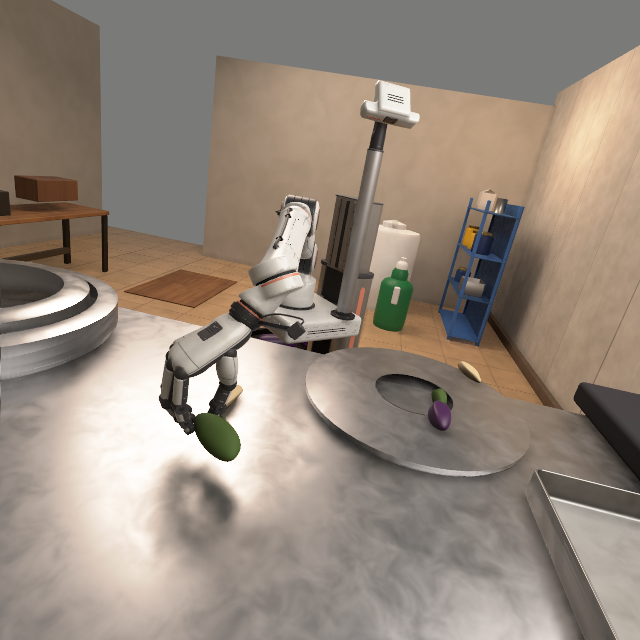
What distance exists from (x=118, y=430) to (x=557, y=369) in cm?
313.9

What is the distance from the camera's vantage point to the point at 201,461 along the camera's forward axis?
72.1cm

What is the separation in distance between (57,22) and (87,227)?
2.300 meters

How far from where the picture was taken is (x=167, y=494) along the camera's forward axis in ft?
2.100

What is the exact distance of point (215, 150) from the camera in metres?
5.103

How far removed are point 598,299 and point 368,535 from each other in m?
2.763

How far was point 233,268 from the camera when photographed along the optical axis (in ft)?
17.117

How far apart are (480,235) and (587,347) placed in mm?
1405

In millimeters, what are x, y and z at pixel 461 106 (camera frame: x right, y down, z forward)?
(1561, -2355, 4477)

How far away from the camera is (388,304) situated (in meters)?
3.898

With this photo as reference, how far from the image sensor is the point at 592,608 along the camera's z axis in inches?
20.78

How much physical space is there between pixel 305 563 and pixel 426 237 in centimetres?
479.1

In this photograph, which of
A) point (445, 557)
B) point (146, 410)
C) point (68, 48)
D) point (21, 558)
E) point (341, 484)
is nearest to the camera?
point (21, 558)

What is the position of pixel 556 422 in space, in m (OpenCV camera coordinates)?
(0.628, 0.272, 1.077)

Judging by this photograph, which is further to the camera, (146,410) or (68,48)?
(68,48)

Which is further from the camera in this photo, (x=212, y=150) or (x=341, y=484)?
(x=212, y=150)

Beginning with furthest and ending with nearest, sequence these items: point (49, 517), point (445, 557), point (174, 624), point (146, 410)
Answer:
point (146, 410)
point (445, 557)
point (49, 517)
point (174, 624)

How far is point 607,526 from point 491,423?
287mm

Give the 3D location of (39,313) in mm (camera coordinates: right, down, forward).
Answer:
(-639, -15, 925)

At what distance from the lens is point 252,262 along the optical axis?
5472mm

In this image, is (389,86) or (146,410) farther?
(389,86)

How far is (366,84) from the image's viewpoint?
15.018 ft

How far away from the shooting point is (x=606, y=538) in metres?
0.703
